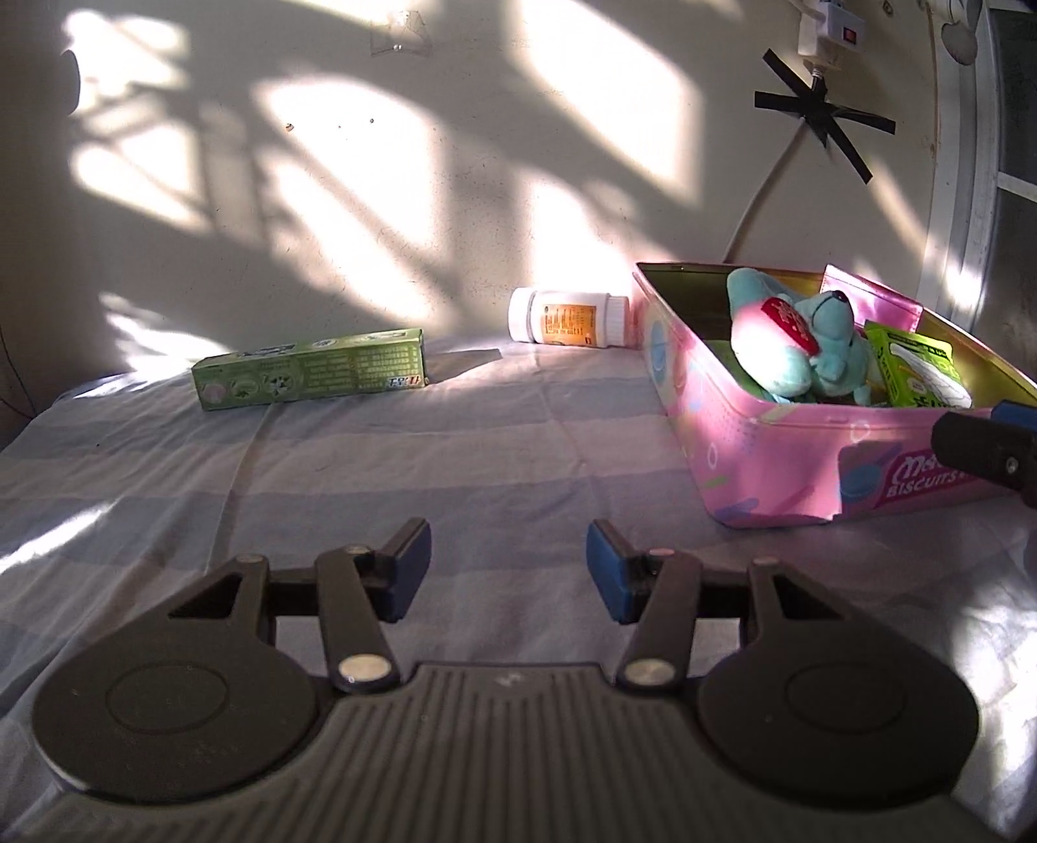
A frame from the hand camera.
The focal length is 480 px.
The width across the green box works out to 44 millimetres.
The range from the camera to the white bottle is 412 millimetres.
The actual distance between the white bottle at x=568, y=318 and the pink biscuit tin at x=765, y=454 is close to 248 millimetres.
The estimated distance from the green box at x=312, y=377 to the teal plush toy at x=811, y=351 is 351 millimetres.
